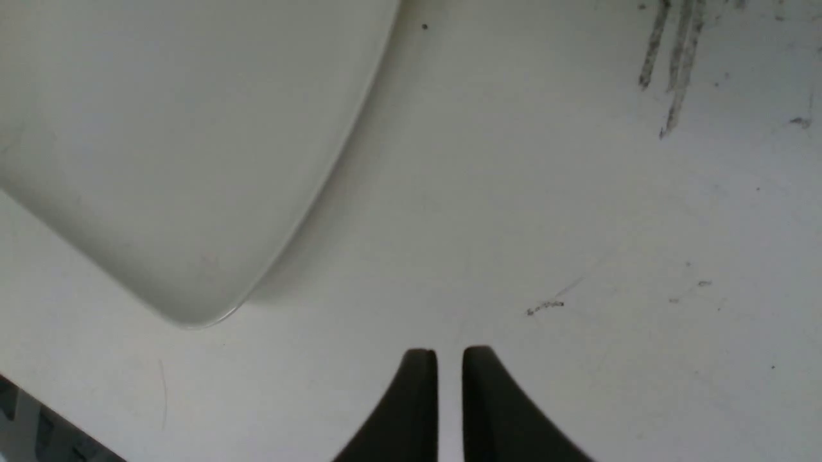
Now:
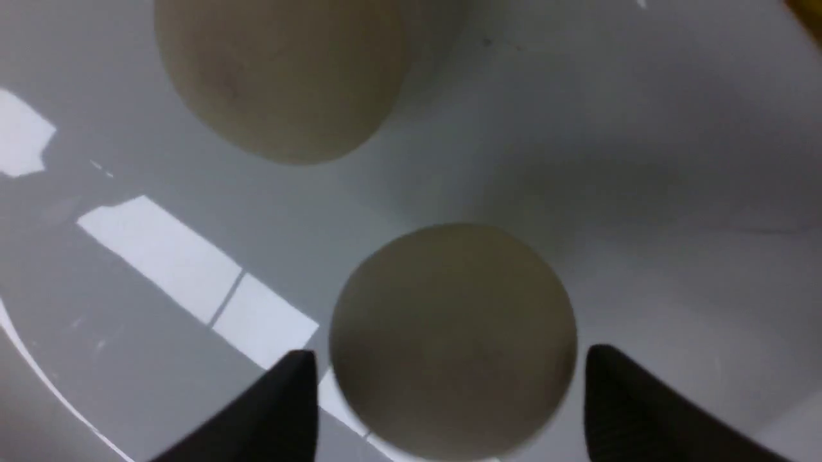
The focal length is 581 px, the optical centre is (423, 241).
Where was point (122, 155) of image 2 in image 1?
[104, 33]
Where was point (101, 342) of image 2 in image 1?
[101, 149]
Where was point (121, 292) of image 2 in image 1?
[108, 112]
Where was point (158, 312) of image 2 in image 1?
[127, 117]
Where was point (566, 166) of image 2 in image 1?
out of view
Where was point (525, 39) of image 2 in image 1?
out of view
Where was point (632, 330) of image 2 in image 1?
[358, 24]
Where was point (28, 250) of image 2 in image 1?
[64, 106]
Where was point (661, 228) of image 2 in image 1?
out of view
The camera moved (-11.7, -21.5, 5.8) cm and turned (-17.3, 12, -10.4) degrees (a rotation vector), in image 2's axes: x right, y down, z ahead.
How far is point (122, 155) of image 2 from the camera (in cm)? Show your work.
Match in image 1: (104, 33)
Lens distortion: small
Corrected for the turn = (104, 33) rotated by (17.3, -12, 10.4) degrees = (-94, -356)
Disparity in y = -356 - 155 = -511 px
Pixels from centre = -356 - 241 = -597 px
Depth = (focal length * move down - pixels from centre * move ahead) / disparity = (581 * (-21.5) - (-597) * 5.8) / (-511) = (-12491.5 - (-3462.6)) / (-511) = -9028.9 / (-511) = 17.7 cm
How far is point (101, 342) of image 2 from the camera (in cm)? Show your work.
Match in image 1: (101, 149)
Lens distortion: small
Corrected for the turn = (101, 149) rotated by (17.3, -12, 10.4) degrees = (-93, -172)
Disparity in y = -172 - 342 = -514 px
Pixels from centre = -172 - 241 = -413 px
Depth = (focal length * move down - pixels from centre * move ahead) / disparity = (581 * (-21.5) - (-413) * 5.8) / (-514) = (-12491.5 - (-2395.4)) / (-514) = -10096.1 / (-514) = 19.6 cm
